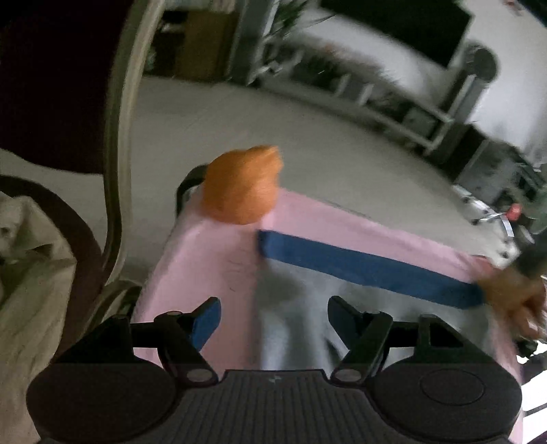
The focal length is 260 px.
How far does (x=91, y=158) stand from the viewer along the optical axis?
7.61 inches

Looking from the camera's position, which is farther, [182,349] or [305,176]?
[305,176]

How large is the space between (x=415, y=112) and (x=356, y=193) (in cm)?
118.2

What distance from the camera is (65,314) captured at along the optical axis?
0.527 feet

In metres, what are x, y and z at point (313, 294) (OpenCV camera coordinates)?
(0.042, 0.061, 0.280)

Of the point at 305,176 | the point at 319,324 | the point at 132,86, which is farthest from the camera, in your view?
the point at 305,176

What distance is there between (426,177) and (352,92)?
33.89 inches

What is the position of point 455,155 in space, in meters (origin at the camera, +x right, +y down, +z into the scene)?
(1.583, -0.756, 1.730)

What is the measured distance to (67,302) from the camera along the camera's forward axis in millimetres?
166

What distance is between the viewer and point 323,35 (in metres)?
1.478

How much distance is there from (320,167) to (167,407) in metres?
1.301

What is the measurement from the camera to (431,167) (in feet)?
6.099

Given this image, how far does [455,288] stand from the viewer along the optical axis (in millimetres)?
377

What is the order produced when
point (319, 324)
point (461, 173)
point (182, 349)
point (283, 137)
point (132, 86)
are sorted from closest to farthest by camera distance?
point (182, 349)
point (132, 86)
point (319, 324)
point (283, 137)
point (461, 173)

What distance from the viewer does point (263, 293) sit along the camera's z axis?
0.263 m

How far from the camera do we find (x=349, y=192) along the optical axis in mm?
1185

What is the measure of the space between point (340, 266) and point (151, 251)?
60.3 centimetres

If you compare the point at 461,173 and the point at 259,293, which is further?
the point at 461,173

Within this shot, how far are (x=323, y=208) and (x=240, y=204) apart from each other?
6.51 inches

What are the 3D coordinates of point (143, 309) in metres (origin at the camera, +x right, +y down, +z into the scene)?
(-0.136, 0.071, 0.227)

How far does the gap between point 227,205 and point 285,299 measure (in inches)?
4.82

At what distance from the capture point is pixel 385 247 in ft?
1.288

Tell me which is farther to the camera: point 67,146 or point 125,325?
point 67,146
